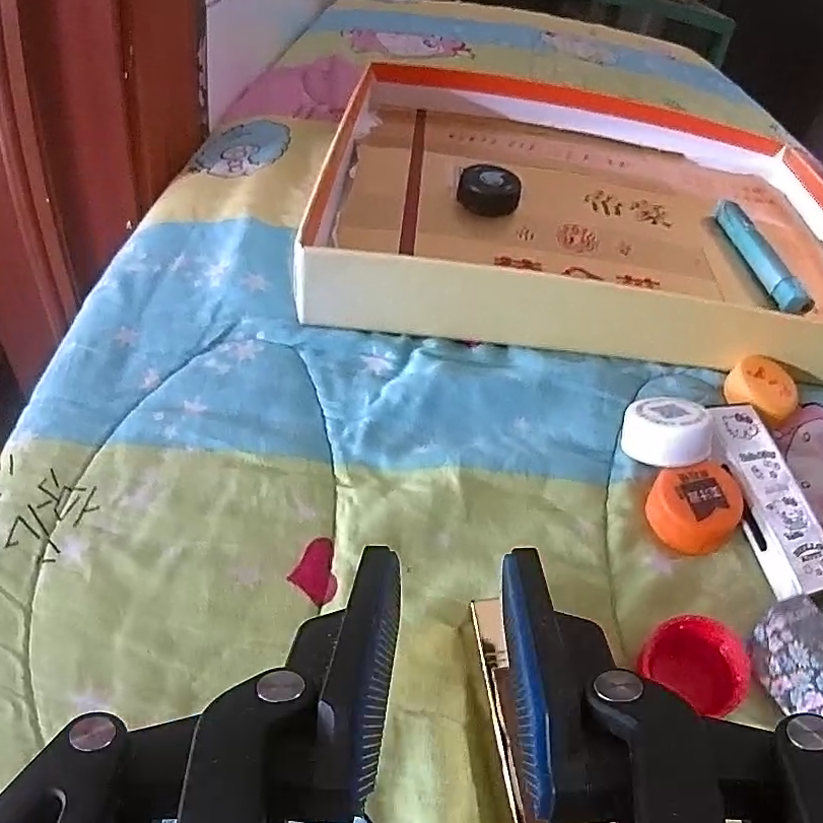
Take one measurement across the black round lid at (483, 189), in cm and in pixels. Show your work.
Actual size ≈ 3.0 cm
Edge pixels: (457, 186), (520, 194)
Size in pixels = √((520 - 457)² + (194 - 186)²) = 64 px
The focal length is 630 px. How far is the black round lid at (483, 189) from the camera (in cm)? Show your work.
Depth = focal length × actual size / size in pixels = 630 × 3.0 / 64 = 29.5 cm
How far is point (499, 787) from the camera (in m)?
0.127
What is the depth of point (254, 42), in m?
0.407
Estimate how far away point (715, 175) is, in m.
0.387
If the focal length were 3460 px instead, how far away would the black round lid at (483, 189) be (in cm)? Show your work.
Depth = focal length × actual size / size in pixels = 3460 × 3.0 / 64 = 162.2 cm
